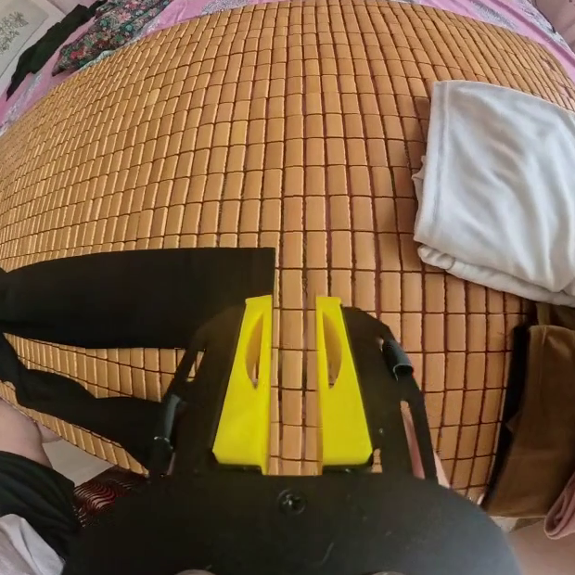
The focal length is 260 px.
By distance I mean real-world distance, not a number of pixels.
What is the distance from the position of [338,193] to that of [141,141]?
1.020 feet

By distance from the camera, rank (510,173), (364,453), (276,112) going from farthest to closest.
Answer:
(276,112)
(510,173)
(364,453)

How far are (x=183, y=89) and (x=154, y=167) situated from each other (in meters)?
0.147

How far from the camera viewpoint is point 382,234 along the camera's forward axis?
9.84 inches

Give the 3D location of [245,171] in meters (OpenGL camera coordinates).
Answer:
(-0.050, 0.138, -0.290)

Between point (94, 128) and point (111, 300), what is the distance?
35.0 cm

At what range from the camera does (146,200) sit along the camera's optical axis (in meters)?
0.307

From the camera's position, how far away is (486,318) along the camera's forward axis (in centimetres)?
22.2

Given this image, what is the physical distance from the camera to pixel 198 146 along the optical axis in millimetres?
303

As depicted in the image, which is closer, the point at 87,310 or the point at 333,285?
the point at 333,285

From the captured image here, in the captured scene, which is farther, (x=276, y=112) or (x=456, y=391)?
(x=276, y=112)

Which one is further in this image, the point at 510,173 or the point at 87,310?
the point at 87,310

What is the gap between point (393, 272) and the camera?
0.246 m

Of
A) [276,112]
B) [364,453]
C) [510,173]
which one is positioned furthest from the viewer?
[276,112]

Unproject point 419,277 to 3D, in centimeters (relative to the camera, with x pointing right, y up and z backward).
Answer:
(13.2, 1.1, -24.0)

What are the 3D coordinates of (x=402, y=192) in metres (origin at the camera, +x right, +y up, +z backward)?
(0.123, 0.103, -0.253)

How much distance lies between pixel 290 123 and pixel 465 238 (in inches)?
9.38

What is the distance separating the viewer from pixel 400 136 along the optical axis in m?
0.262

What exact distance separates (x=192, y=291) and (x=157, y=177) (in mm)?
172

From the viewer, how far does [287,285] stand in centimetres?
26.0

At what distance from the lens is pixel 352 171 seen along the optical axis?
265 millimetres

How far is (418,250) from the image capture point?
23.0 cm

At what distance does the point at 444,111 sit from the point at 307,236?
224 mm
